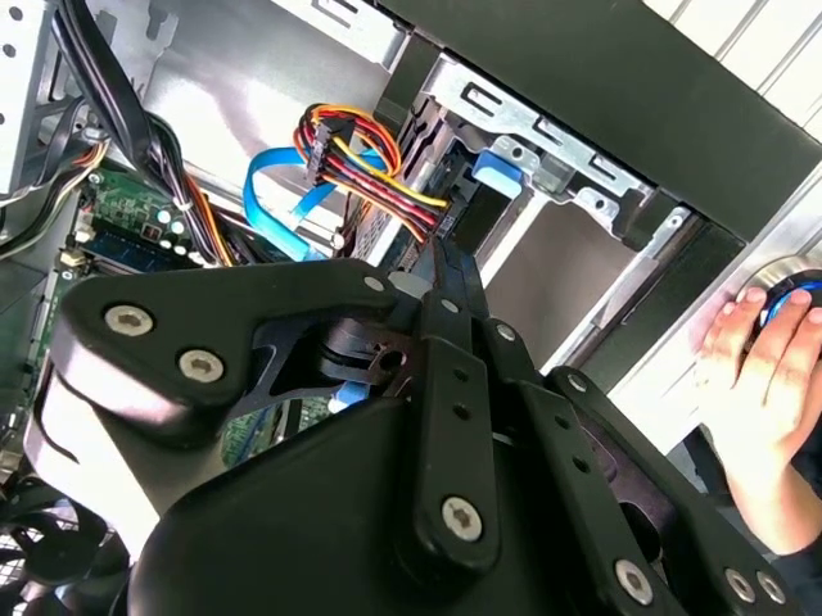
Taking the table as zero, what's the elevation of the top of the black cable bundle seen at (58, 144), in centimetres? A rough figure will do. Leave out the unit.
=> 9
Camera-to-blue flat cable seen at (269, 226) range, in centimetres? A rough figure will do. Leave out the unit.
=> 16
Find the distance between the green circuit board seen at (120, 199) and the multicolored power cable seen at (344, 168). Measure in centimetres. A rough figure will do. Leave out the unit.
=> 21
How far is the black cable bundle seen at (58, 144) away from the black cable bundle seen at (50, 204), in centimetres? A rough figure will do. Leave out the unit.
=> 10
